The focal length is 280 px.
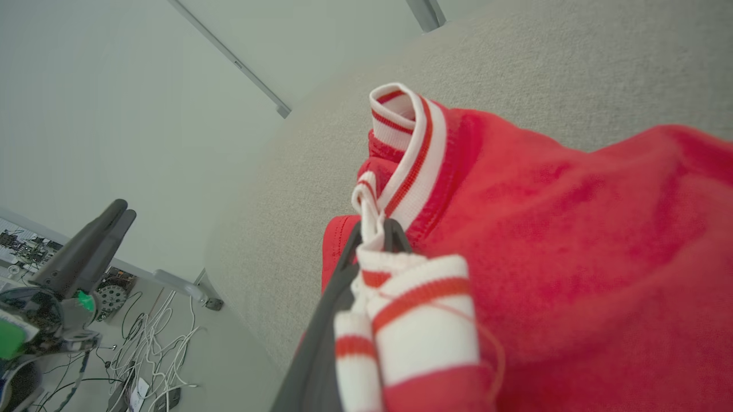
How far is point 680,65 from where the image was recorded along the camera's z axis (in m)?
0.140

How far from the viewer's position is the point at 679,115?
0.128m
